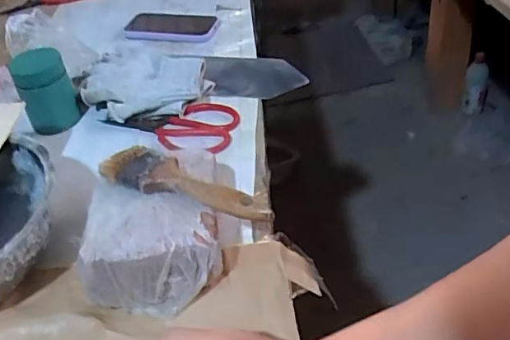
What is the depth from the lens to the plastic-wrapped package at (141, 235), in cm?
46.8
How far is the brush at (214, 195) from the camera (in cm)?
45.9
